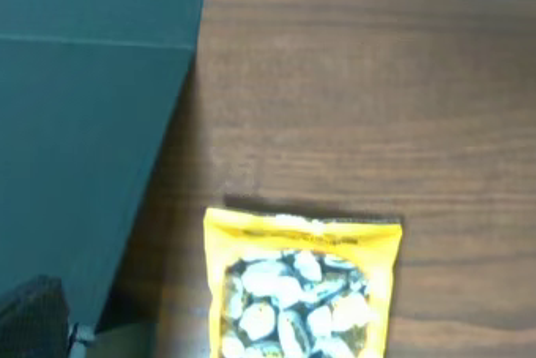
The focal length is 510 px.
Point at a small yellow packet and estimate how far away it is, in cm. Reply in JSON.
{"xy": [301, 270], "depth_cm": 27.3}
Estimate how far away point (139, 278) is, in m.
0.304
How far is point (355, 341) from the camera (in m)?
0.265
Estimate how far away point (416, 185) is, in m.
0.306
